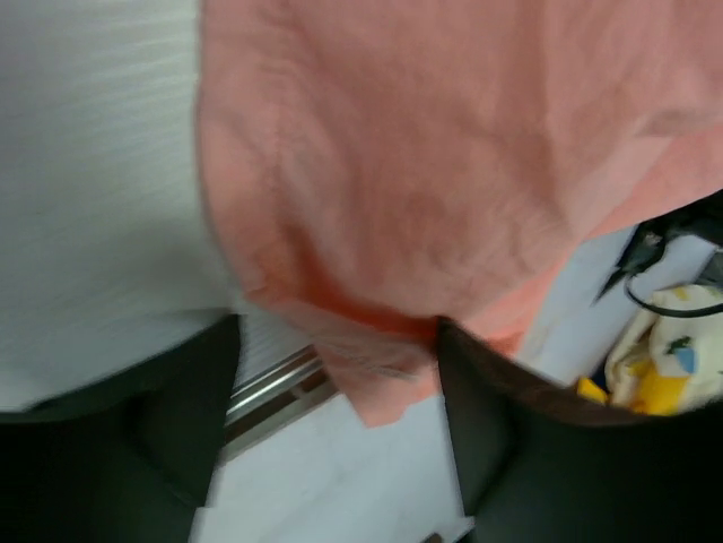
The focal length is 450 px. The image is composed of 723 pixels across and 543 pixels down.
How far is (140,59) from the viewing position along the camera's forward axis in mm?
92

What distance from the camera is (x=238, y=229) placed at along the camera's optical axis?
12.2 centimetres

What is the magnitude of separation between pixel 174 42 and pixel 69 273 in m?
0.060

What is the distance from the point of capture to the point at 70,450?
0.069 metres

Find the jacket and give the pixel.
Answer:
[428,170]

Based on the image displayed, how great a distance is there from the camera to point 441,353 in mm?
154

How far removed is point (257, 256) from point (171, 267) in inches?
0.94

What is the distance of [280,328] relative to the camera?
166 mm

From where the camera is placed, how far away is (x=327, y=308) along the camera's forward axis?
14.2 cm

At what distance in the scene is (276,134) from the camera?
0.115 metres

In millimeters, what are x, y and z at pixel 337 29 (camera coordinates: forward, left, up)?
(109, 4, 61)

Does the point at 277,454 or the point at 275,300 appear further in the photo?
the point at 277,454

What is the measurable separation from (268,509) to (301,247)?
18.2 cm

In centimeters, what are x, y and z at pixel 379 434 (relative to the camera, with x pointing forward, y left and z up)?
(27.4, -1.6, -9.8)

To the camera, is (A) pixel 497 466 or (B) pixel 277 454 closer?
(A) pixel 497 466

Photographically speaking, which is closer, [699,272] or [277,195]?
[277,195]

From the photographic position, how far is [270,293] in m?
0.137

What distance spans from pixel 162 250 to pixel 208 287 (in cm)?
2.1
